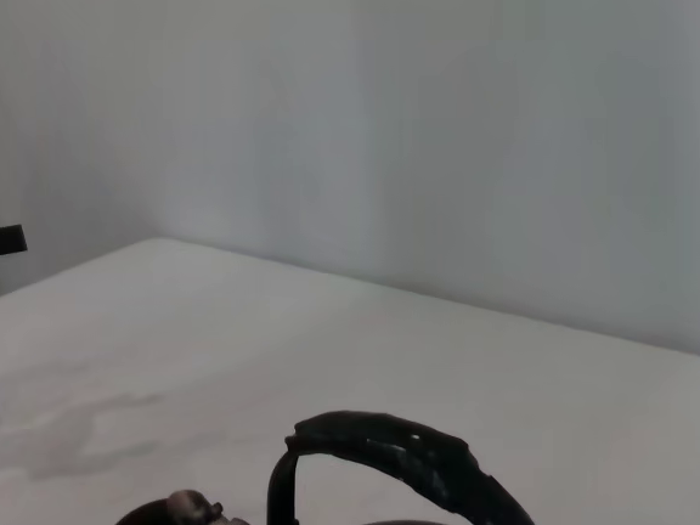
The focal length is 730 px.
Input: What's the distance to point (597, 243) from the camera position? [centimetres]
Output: Roughly 55.9 centimetres.
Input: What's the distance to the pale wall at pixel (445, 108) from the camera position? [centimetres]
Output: Roughly 60.6 centimetres.
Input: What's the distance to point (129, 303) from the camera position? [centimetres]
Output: Roughly 79.4 centimetres.
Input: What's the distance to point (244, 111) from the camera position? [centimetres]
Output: Roughly 77.7 centimetres.
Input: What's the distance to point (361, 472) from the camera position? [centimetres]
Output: Roughly 46.1 centimetres.
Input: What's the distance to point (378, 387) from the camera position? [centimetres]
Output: Roughly 55.0 centimetres.
